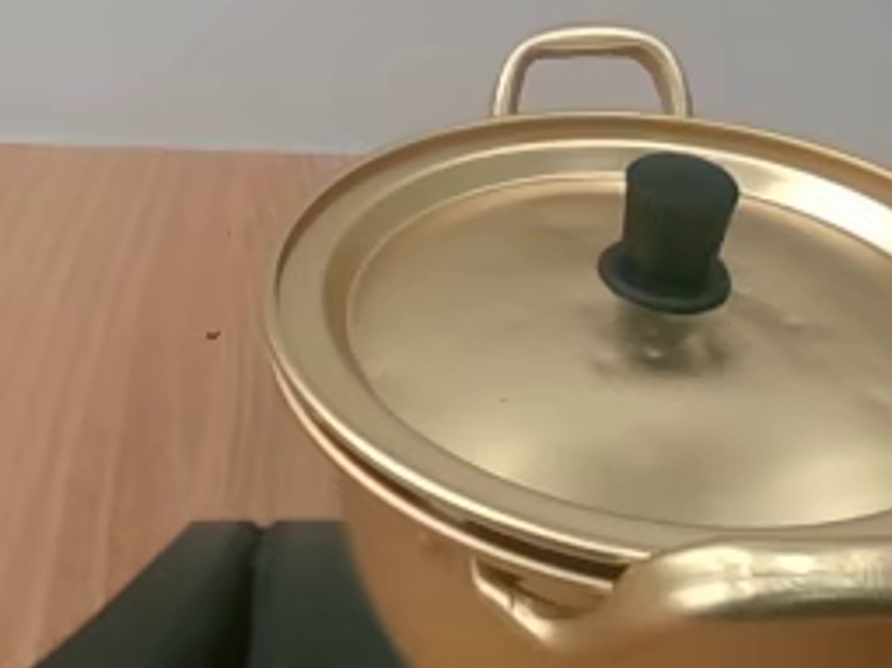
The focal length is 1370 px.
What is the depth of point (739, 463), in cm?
24.4
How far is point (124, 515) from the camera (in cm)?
32.9
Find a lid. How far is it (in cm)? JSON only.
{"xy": [624, 337], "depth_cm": 26.9}
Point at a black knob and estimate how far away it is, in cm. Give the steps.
Position in the image: (680, 197)
Opposite edges: (657, 310), (688, 156)
Size in the image = √((688 - 657)² + (310 - 156)²) = 157 px
Physical size ≈ 3.2 cm
Distance = focal length · physical size / size in the image = 1370 · 3.2 / 157 = 27.9 cm
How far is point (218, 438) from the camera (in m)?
0.356
